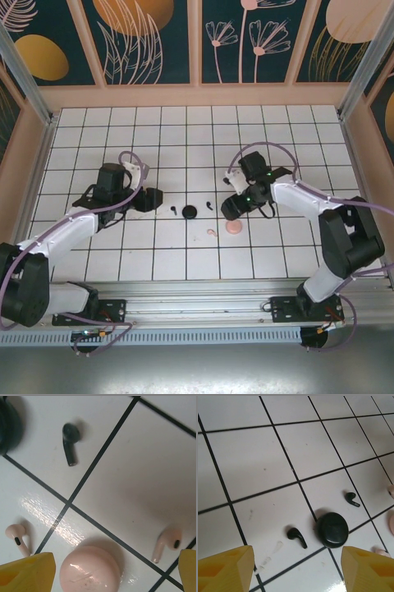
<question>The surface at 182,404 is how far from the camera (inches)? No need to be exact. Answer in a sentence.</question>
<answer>The surface at 182,404 sits about 5 inches away.</answer>
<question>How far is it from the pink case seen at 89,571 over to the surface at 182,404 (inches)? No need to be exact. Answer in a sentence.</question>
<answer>That's roughly 6 inches.</answer>
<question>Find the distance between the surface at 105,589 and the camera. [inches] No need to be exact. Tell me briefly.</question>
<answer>5 inches or so.</answer>
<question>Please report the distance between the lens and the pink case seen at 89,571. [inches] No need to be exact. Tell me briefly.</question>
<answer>Approximately 5 inches.</answer>
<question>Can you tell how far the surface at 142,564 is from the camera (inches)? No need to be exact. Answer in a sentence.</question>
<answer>It's 5 inches away.</answer>
